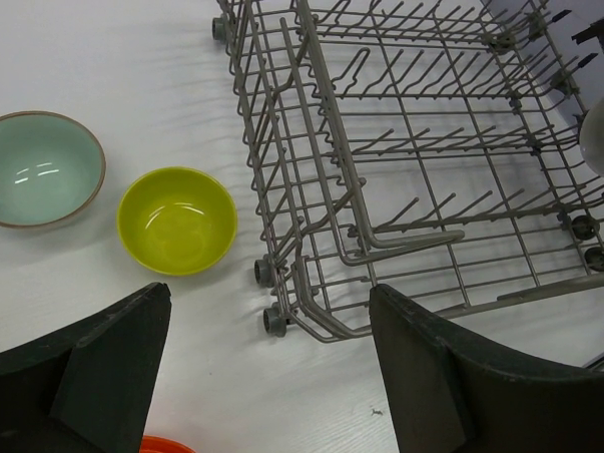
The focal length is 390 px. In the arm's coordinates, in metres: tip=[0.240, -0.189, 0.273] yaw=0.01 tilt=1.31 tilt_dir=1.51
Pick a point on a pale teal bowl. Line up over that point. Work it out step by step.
Pale teal bowl: at (33, 164)
Spot straight below the gripper: (218, 367)
Error right in the image: about -0.195 m
Error up in the image: about 0.183 m
Image right, in the arm's axes = (cos(yaw), sin(yaw)) = (cos(0.01), sin(0.01)) = (1.000, 0.010)
Image up, in the arm's axes = (-sin(yaw), cos(yaw)) = (-0.010, 1.000)
Move = error right * image right + error up * image up = -0.195 * (1.000, 0.010) + 0.183 * (-0.010, 1.000) = (-0.197, 0.181) m
Target = tip + move = (0.240, -0.189) + (-0.197, 0.181) = (0.043, -0.008) m
Length of the move = sqrt((-0.197)^2 + 0.181^2) = 0.268 m
Lined up before the move (within 0.02 m)? 0.268 >= 0.02, so no
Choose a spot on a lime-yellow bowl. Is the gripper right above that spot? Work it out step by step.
Lime-yellow bowl: at (175, 214)
Spot straight below the gripper: (218, 367)
Error right in the image: about -0.055 m
Error up in the image: about 0.154 m
Image right, in the arm's axes = (cos(yaw), sin(yaw)) = (cos(0.01), sin(0.01)) = (1.000, 0.010)
Image up, in the arm's axes = (-sin(yaw), cos(yaw)) = (-0.010, 1.000)
Move = error right * image right + error up * image up = -0.055 * (1.000, 0.010) + 0.154 * (-0.010, 1.000) = (-0.057, 0.153) m
Target = tip + move = (0.240, -0.189) + (-0.057, 0.153) = (0.183, -0.036) m
Length of the move = sqrt((-0.057)^2 + 0.153^2) = 0.163 m
Lined up (within 0.02 m)? 0.163 >= 0.02, so no
